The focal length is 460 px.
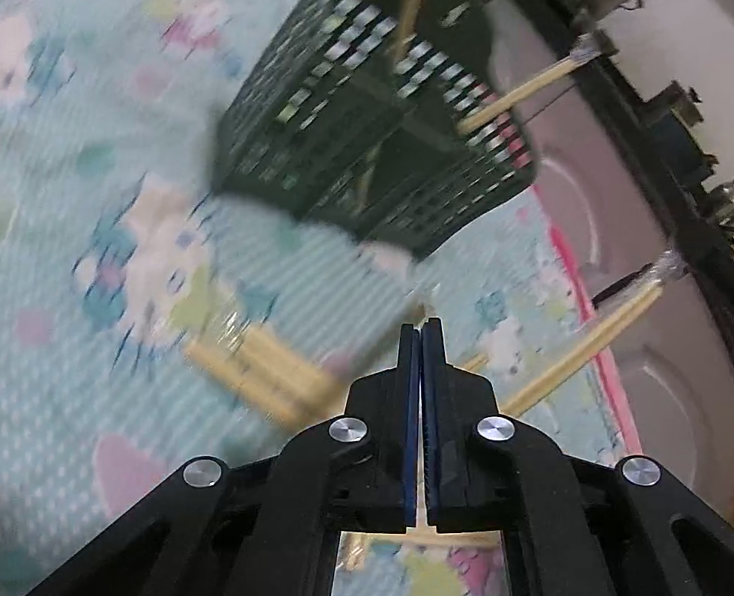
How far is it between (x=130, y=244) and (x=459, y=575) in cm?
24.4

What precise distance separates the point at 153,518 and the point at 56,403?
122 mm

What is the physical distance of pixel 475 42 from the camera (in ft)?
0.836

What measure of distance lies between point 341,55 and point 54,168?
0.582 ft

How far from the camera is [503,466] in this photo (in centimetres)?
7.2

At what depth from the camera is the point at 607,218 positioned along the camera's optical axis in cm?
62.1

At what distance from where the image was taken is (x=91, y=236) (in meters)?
0.184

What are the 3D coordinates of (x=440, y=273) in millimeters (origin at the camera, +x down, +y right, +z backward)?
(-18, 56, -352)

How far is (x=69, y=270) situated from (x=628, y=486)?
206 millimetres

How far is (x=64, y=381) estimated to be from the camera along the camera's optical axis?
0.152 meters

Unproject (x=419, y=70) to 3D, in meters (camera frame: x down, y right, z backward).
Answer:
(-0.146, 0.032, -0.269)

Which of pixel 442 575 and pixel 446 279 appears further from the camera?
pixel 446 279

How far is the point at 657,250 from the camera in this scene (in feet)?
1.828

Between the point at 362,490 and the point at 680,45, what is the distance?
4.785 ft

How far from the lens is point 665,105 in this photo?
867 mm

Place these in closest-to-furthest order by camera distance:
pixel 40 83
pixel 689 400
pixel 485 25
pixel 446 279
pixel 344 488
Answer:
pixel 344 488 < pixel 40 83 < pixel 485 25 < pixel 446 279 < pixel 689 400

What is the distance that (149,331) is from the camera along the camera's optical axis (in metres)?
0.187

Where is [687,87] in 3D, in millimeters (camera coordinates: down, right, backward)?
(-557, 881, -948)

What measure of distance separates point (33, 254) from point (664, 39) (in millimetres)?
1501

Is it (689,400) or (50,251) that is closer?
(50,251)

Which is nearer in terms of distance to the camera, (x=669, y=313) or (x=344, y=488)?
(x=344, y=488)

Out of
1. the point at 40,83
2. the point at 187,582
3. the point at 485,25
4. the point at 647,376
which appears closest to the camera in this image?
the point at 187,582

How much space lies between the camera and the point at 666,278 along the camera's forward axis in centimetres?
17.4
